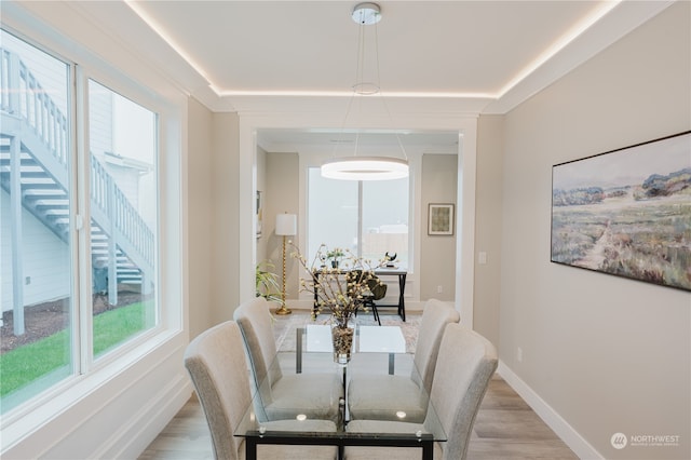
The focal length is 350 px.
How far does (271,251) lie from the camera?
583 cm

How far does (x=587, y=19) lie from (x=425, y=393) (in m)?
2.31

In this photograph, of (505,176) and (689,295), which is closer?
(689,295)

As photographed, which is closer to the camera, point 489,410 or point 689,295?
point 689,295

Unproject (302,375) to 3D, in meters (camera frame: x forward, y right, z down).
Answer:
(2.24, -0.27, 0.92)

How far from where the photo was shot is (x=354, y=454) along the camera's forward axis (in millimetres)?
1516

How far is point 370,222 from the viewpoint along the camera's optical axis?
5.97 m

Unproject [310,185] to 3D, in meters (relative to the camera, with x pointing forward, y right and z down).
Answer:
(5.95, -0.59, -0.76)

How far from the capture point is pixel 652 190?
66.0 inches

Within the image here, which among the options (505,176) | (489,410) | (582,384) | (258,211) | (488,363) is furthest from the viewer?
(258,211)

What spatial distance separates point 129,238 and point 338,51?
1.91m

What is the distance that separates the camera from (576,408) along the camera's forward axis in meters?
2.29

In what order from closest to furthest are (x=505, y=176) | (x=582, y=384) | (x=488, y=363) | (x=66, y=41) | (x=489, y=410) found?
(x=488, y=363)
(x=66, y=41)
(x=582, y=384)
(x=489, y=410)
(x=505, y=176)

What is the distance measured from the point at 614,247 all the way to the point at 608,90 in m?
0.91

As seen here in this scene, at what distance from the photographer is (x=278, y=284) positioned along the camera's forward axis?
5.70m

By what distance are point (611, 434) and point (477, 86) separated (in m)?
2.67

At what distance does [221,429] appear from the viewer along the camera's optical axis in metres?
1.38

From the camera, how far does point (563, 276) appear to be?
2453 mm

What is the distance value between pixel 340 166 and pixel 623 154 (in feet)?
5.06

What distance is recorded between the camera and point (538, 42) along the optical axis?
230cm

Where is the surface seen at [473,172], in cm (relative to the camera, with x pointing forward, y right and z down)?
(342, 125, -56)

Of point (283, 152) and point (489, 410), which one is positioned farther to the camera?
point (283, 152)

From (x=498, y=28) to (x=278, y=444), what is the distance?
8.20ft
